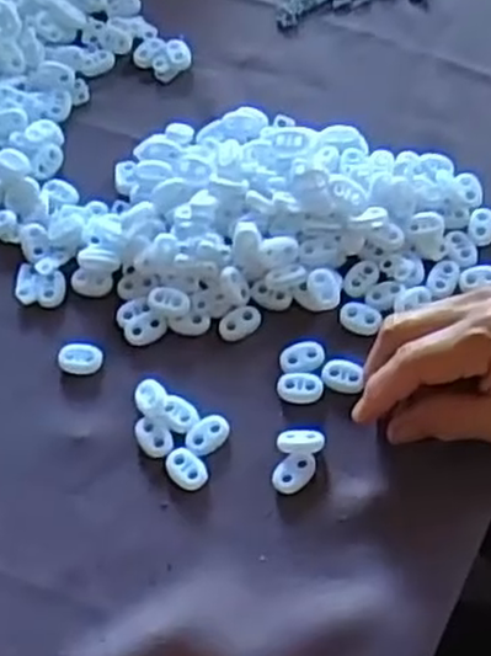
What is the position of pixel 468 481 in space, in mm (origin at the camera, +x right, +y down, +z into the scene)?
(104, 72, 405)

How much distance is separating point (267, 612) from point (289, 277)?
17.0 cm

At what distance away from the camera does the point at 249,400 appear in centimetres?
44.6

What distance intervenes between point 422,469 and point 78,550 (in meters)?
0.166

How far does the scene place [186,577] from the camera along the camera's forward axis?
0.411 m

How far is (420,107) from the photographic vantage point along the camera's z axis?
52.4 centimetres

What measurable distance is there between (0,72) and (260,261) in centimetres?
22.0

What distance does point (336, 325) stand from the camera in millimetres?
457

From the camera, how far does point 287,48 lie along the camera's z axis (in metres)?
0.566

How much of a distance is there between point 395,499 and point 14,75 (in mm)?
354

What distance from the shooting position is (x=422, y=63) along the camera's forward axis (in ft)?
1.770

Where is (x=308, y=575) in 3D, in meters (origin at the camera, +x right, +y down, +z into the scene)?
(0.029, 0.113, 0.402)

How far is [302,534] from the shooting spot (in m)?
0.412

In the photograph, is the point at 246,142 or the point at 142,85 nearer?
the point at 246,142

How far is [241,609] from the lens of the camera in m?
0.399

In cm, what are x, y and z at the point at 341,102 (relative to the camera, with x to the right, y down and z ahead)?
(5.8, -13.4, 52.8)

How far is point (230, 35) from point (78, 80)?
10.0 centimetres

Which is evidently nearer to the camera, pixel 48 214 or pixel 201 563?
pixel 201 563

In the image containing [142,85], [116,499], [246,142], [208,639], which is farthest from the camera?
[142,85]

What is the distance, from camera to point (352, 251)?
1.544ft

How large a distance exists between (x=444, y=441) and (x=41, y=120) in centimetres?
30.5

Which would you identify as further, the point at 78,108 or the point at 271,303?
the point at 78,108

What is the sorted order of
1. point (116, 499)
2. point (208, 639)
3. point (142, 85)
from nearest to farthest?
point (208, 639) → point (116, 499) → point (142, 85)
